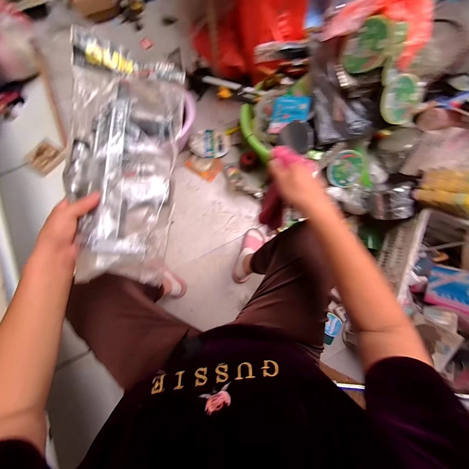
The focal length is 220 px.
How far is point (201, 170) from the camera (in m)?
1.101
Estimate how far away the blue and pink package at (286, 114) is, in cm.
87.9
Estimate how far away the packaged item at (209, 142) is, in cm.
111.9
